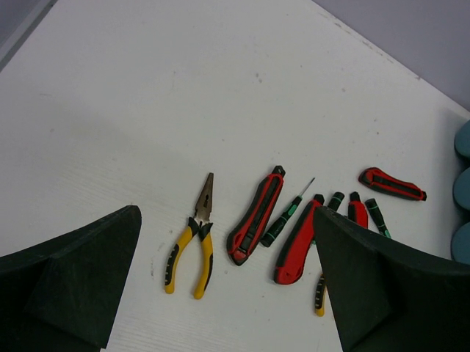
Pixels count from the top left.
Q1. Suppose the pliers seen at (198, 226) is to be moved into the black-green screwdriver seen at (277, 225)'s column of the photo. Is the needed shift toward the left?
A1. No

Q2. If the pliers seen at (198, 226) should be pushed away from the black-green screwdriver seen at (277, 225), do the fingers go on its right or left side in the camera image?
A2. Right

